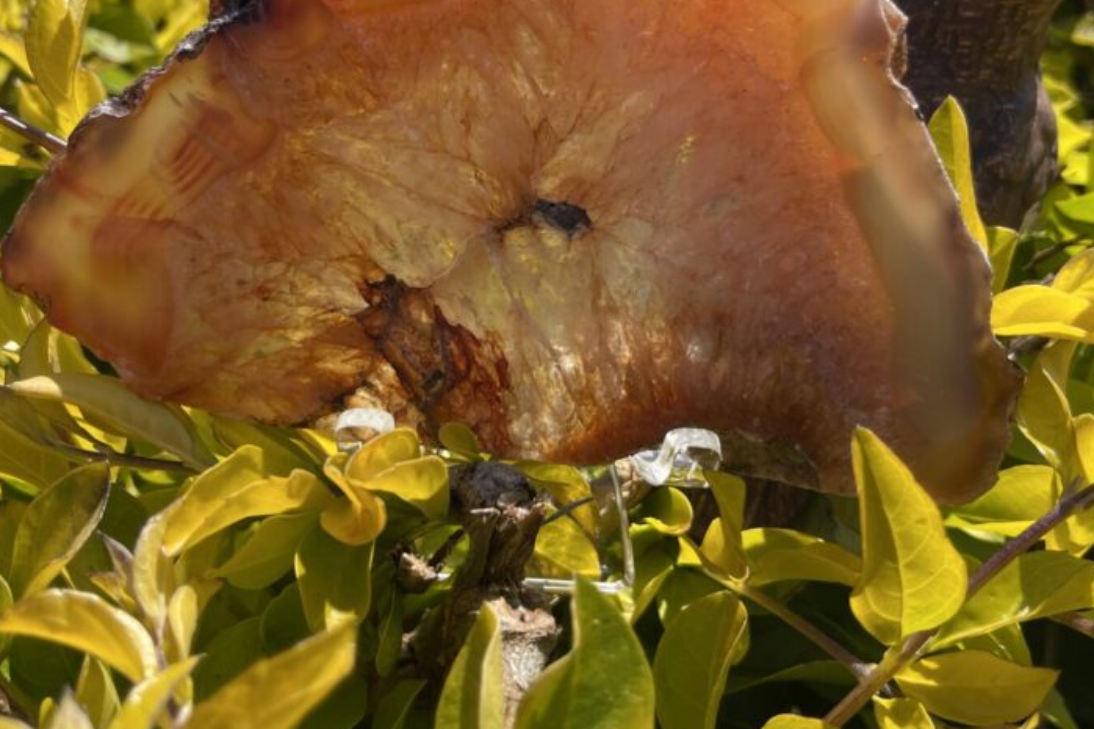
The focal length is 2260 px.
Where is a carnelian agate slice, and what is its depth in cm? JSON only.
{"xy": [537, 188], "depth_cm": 28.7}
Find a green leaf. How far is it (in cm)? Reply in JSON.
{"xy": [582, 709], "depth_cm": 24.6}
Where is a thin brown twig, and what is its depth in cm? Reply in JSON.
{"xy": [972, 585], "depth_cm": 27.3}
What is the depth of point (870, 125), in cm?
26.8
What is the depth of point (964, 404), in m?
0.27
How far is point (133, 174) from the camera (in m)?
0.27
